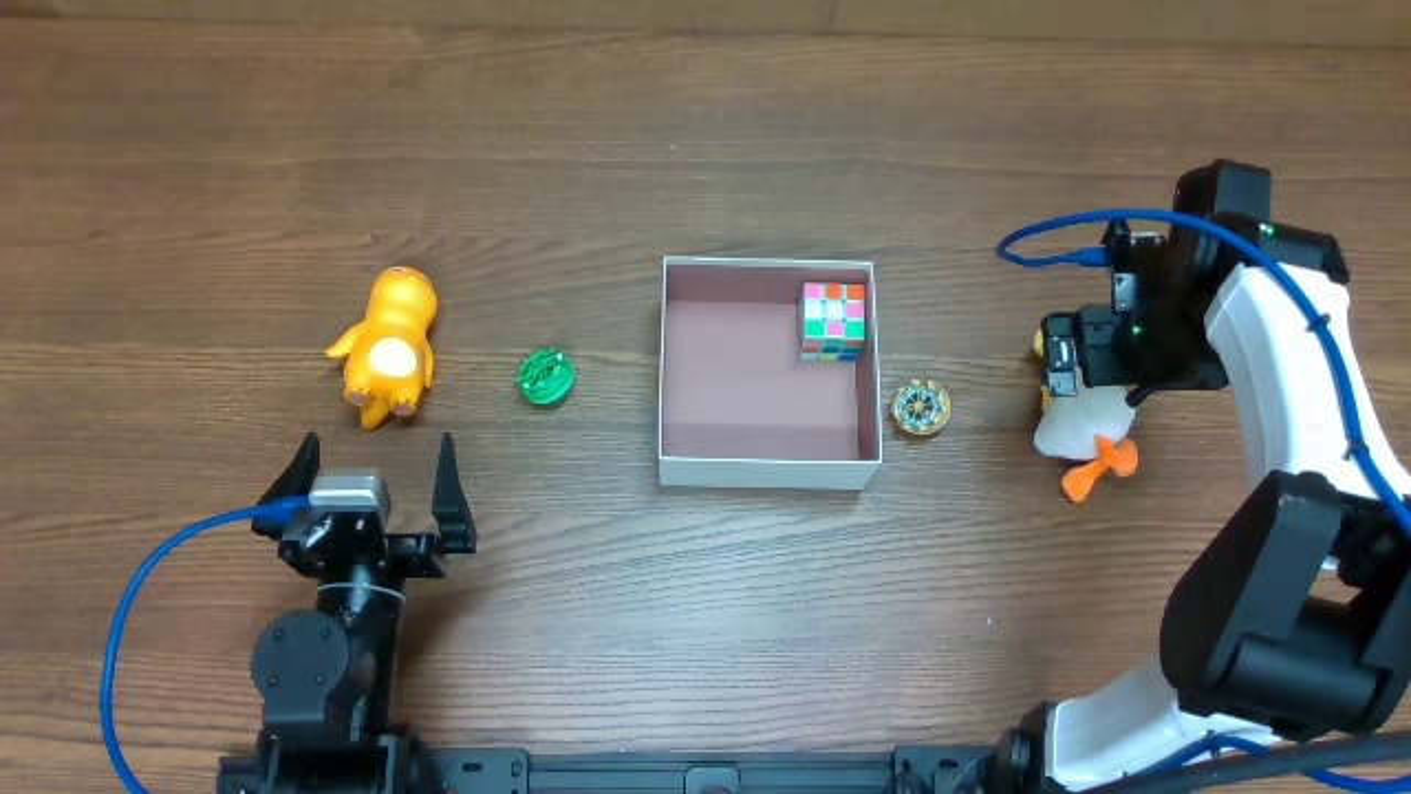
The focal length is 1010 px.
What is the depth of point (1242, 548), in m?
0.47
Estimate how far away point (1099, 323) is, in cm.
78.7
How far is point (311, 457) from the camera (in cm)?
74.9
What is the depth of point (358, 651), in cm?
60.5
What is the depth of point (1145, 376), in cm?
77.5
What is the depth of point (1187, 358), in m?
0.73
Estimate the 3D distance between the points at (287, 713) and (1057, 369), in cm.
59.9
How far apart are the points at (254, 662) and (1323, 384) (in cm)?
60.5
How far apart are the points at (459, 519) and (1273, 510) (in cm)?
50.2
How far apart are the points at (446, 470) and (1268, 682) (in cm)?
52.2
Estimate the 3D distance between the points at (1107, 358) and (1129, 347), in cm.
2.5
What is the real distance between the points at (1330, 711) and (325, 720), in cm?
52.5
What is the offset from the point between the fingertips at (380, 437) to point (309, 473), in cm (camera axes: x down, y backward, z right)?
2.6, 0.7, -5.0
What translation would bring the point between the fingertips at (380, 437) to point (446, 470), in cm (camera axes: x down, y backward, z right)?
2.2, 3.3, 5.8
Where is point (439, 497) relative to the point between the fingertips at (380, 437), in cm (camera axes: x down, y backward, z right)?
4.0, 5.1, 5.8
